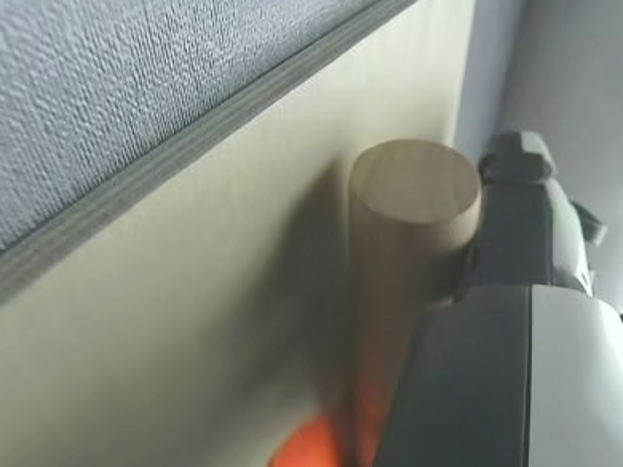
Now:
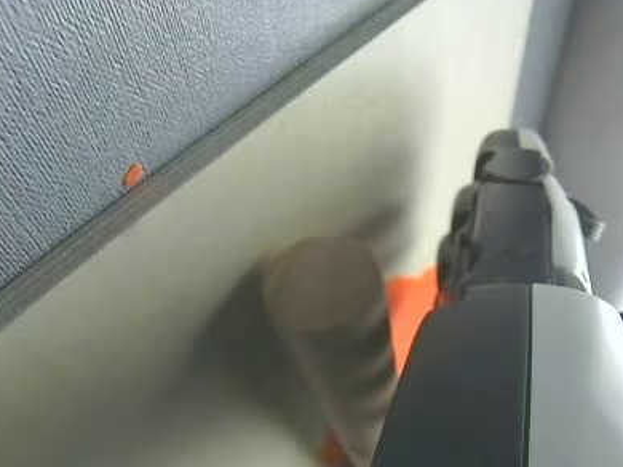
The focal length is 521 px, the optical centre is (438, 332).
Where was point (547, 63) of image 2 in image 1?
[482, 134]
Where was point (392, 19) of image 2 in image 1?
[258, 112]
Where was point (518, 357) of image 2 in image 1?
on the gripper
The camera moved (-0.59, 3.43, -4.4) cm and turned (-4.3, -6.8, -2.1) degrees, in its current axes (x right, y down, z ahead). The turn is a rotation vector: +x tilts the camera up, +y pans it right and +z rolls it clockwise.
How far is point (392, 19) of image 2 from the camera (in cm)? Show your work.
Same point in image 1: (258, 112)
Lens distortion: small
Without the rotation = (258, 112) rotated by (4.3, 6.8, 2.1) degrees = (329, 67)
Parallax in x = 329 - 392 = -63 px
Pixels from centre = 329 - 438 = -109 px
Depth = (focal length * move right - pixels from centre * move ahead) / parallax = (521 * (-0.59) - (-109) * (-4.4)) / (-63) = (-307.39 - 479.6) / (-63) = -786.99 / (-63) = 12.5 cm
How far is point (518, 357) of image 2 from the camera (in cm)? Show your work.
Same point in image 1: it moves with the camera, so can't triangulate
Estimated depth ≈ 6.9 cm
